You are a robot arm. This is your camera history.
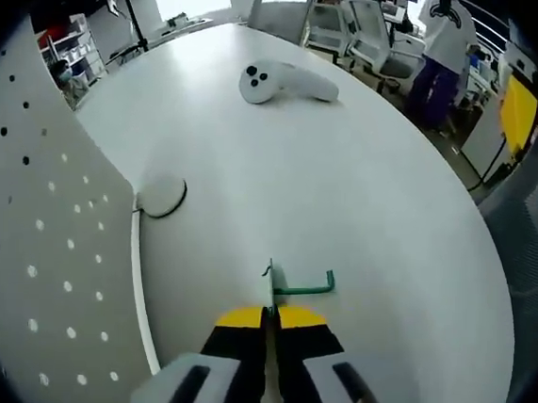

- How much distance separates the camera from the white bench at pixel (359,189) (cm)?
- Its depth is about 16.1 cm.
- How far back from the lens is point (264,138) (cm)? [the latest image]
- Estimated at 20.5 cm.
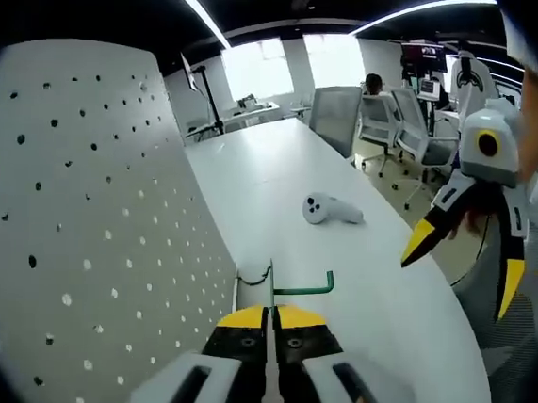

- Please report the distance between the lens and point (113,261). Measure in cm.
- Approximately 9.1 cm.
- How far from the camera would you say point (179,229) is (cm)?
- I'd say 18.5 cm.
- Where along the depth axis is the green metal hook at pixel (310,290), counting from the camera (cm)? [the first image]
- The camera is 12.2 cm from the green metal hook at pixel (310,290).
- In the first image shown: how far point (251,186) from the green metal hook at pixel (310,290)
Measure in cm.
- Somewhere around 9.9 cm.
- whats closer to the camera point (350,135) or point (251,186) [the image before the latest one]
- That's point (251,186).
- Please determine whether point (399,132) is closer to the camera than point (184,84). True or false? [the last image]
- True.
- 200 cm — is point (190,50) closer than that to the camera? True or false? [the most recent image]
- False.
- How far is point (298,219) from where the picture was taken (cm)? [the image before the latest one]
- It's about 15.2 cm away.
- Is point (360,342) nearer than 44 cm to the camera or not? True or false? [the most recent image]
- True.
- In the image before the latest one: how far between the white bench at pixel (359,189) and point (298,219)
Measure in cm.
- ~6.2 cm
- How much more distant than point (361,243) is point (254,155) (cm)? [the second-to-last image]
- Looks like 5.5 cm.
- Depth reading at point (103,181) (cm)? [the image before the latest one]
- I'd estimate 12.0 cm.
